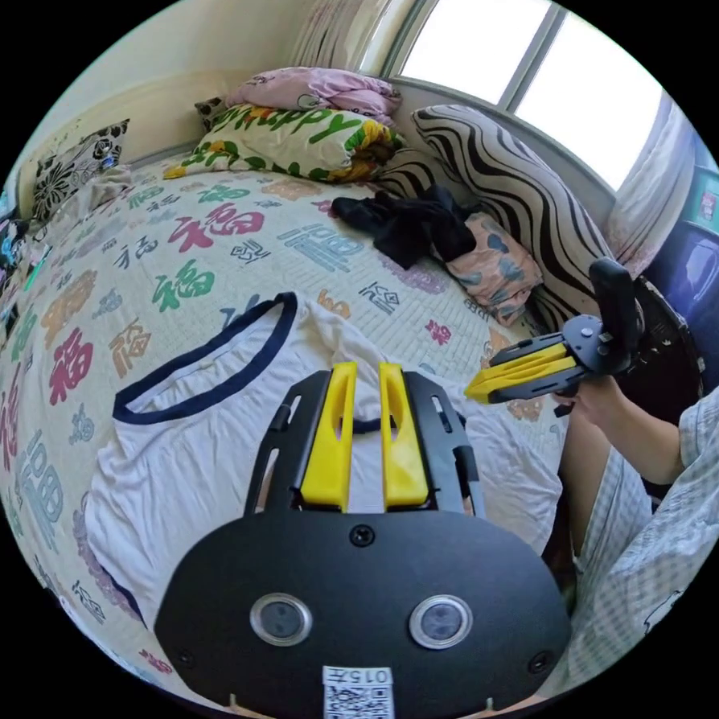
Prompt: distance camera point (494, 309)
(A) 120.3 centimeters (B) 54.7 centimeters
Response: B

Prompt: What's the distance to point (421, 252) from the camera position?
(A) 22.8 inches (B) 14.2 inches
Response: A

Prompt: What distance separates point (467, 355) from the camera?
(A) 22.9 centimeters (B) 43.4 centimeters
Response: B

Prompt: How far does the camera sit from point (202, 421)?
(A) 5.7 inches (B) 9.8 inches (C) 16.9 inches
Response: B

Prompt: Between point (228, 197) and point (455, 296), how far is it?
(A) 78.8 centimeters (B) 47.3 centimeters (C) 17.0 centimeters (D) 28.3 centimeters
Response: A

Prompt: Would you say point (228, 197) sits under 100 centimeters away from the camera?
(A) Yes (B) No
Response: A

